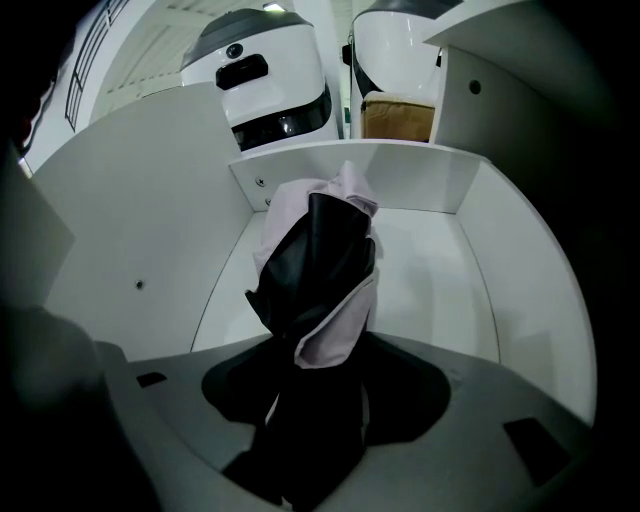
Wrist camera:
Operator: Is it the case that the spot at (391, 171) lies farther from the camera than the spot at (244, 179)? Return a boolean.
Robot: False
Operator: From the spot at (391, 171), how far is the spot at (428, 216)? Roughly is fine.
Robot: 8 cm.
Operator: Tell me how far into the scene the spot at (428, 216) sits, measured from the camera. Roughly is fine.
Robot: 17 cm.
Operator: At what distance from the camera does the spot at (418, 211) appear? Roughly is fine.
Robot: 18 cm.
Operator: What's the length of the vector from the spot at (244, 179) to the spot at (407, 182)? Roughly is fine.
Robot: 21 cm.
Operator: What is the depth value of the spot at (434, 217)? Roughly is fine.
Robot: 17 cm.
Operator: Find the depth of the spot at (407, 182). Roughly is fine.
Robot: 15 cm.
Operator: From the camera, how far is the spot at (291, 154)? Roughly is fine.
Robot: 15 cm.
